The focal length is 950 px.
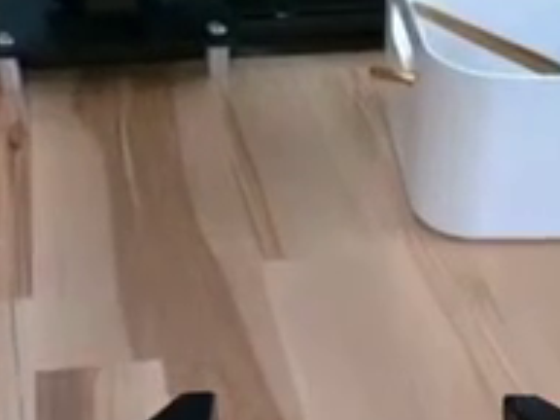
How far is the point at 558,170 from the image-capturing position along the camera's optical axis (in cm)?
37.3

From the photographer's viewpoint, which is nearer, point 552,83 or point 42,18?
point 552,83

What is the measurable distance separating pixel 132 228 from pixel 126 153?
0.057 metres

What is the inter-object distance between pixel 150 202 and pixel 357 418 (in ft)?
0.468

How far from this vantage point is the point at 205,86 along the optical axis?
0.493 metres

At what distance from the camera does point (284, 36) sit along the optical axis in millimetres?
522

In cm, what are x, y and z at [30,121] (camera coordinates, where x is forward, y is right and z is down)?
(45.7, -11.9, -4.2)

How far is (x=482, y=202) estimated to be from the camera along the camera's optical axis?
1.259 feet

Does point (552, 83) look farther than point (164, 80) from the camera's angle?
No

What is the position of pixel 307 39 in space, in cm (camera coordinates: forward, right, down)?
(52.8, 1.5, -9.3)

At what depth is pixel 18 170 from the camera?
1.387ft

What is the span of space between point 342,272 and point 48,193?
13.3 centimetres

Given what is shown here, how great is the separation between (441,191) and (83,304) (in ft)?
0.493

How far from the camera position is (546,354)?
346 millimetres

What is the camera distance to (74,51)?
0.478 meters

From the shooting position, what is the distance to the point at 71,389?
0.320m

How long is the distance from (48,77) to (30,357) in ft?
0.662

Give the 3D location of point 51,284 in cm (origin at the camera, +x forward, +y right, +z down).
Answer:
(36.3, -8.8, 2.9)

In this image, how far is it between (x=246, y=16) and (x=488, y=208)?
201 millimetres

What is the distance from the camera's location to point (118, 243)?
0.385m
